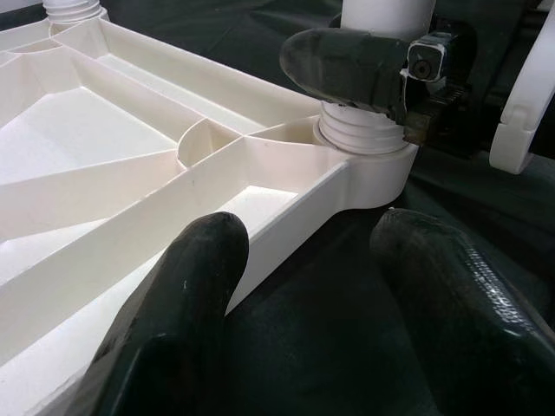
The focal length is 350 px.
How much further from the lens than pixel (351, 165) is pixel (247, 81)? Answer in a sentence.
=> It's 6.7 cm deeper.
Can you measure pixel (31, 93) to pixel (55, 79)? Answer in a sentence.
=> It's about 2.2 cm.
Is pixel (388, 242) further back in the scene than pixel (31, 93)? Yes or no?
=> no
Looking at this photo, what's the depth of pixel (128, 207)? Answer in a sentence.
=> It's roughly 14.1 cm from the lens.
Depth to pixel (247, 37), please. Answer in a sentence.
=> That's 31.7 cm.
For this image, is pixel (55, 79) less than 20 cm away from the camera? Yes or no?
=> no
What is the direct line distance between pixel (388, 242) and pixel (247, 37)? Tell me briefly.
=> Estimated: 28.6 cm.
